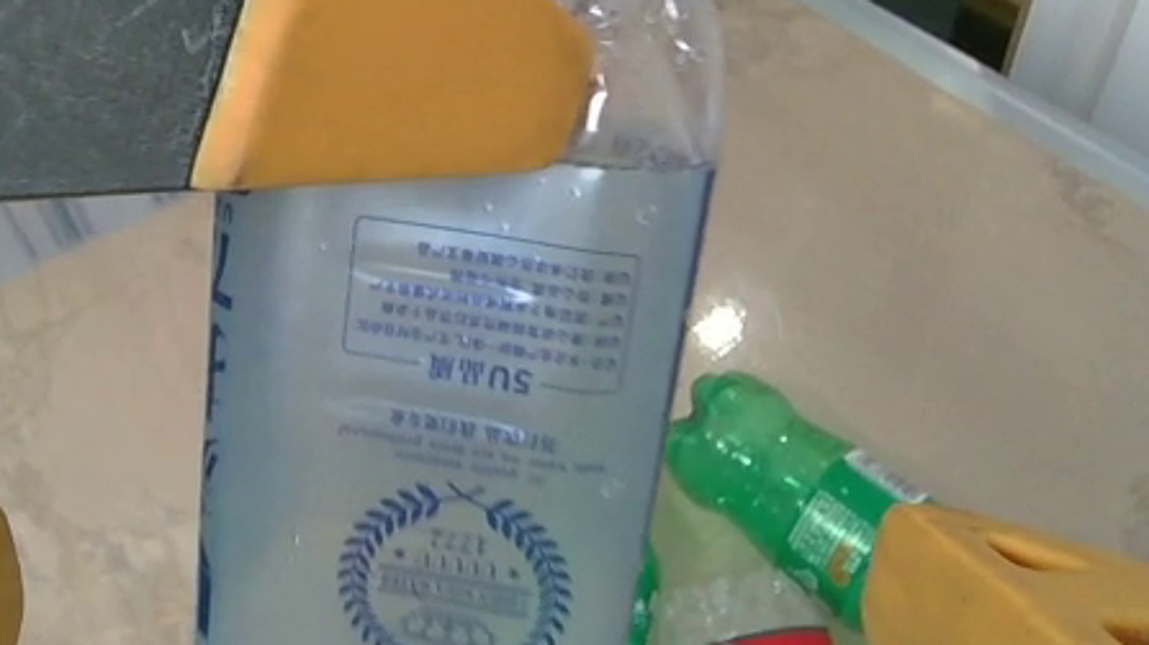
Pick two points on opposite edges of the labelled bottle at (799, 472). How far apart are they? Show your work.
Physical span ~ 5.4 cm
Edge pixels: (753, 539), (828, 432)
Apparent span = sqrt((828 - 753)**2 + (539 - 432)**2) = 131 px
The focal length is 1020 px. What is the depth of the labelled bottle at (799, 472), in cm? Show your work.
Depth = focal length * physical span / apparent span = 1020 * 5.4 / 131 = 42.0 cm
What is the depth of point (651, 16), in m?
0.115
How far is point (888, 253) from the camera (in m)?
0.555
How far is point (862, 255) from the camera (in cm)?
55.6
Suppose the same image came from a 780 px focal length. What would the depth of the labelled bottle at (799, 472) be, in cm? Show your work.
Depth = focal length * physical span / apparent span = 780 * 5.4 / 131 = 32.2 cm
